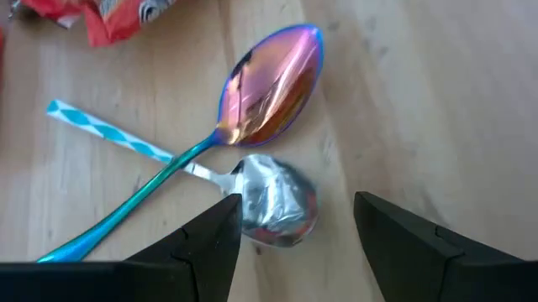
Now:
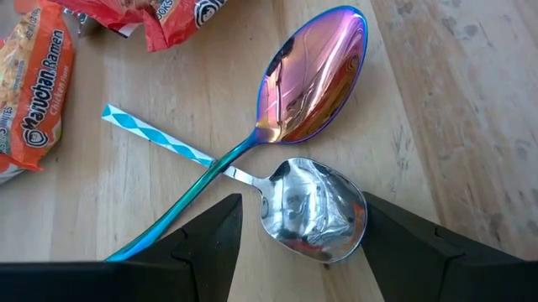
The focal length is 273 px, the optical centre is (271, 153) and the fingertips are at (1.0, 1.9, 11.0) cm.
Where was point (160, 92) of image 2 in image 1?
[102, 86]
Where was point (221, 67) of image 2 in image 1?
[167, 65]
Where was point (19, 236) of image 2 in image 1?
out of view
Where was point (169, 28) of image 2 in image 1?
[112, 25]
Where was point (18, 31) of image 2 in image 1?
out of view
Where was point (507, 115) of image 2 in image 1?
[405, 122]
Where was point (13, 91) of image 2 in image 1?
out of view
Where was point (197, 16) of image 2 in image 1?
[142, 16]
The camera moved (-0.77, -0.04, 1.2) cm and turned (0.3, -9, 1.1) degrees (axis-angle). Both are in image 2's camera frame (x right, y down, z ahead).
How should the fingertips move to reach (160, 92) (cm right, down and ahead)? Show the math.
In image 1: (102, 86)
Lens distortion: small
Without the rotation = (102, 86) rotated by (-0.3, 9, -1.1) degrees = (156, 95)
Disparity in x = 156 - 160 = -4 px, too small to triangulate
Depth ≈ 16.7 cm
Right of the camera = (x - centre x) * depth / focal length = (160 - 271) * 16.7 / 273 = -6.8 cm
Down from the camera = (y - centre y) * depth / focal length = (92 - 153) * 16.7 / 273 = -3.7 cm
From the fingertips = (right, down, depth) - fingertips = (-6.8, -3.7, 16.7) - (1.0, 1.9, 11.0) = (-7.8, -5.6, 5.7) cm
Would the fingertips close on that exact spot? no
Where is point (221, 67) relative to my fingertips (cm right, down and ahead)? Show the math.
In image 1: (167, 65)
Lens distortion: small
Without the rotation = (167, 65) rotated by (-0.3, 9, -1.1) degrees = (212, 72)
Disparity in x = 212 - 221 = -9 px, too small to triangulate
Depth ≈ 15.0 cm
Right of the camera = (x - centre x) * depth / focal length = (221 - 271) * 15.0 / 273 = -2.7 cm
Down from the camera = (y - centre y) * depth / focal length = (67 - 153) * 15.0 / 273 = -4.7 cm
From the fingertips = (right, down, depth) - fingertips = (-2.7, -4.7, 15.0) - (1.0, 1.9, 11.0) = (-3.7, -6.6, 4.0) cm
Would the fingertips close on that exact spot? no
